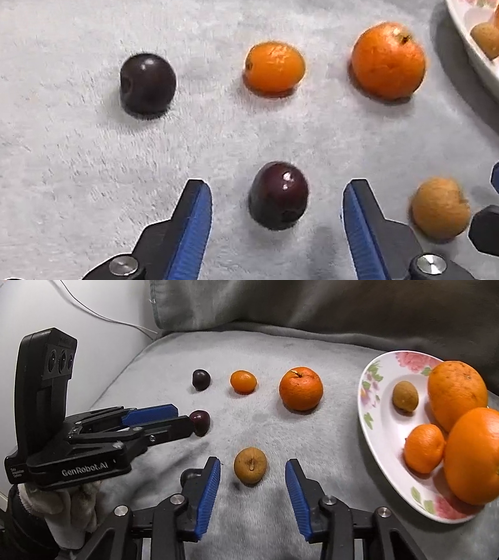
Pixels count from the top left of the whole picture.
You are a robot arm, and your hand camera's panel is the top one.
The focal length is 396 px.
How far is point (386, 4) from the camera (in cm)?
27.9
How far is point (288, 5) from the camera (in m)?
0.240
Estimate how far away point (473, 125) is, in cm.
21.7
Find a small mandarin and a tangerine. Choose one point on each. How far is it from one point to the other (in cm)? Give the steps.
Small mandarin: at (274, 68), depth ~ 17.8 cm
Tangerine: at (387, 60), depth ~ 19.2 cm
Difference across the image ~ 5.6 cm
Depth difference = 19.2 - 17.8 = 1.4 cm
Straight-line distance = sqrt(difference across the image**2 + depth difference**2) = sqrt(5.6**2 + 1.4**2) = 5.8 cm
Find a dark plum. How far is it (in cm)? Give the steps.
Location: (277, 195)
Opposite edges: (251, 185), (307, 207)
Size in the image = sqrt((307 - 251)**2 + (207 - 185)**2) = 60 px
True size ~ 2.1 cm
Distance from the camera = focal length * true size / size in the image = 396 * 2.1 / 60 = 13.9 cm
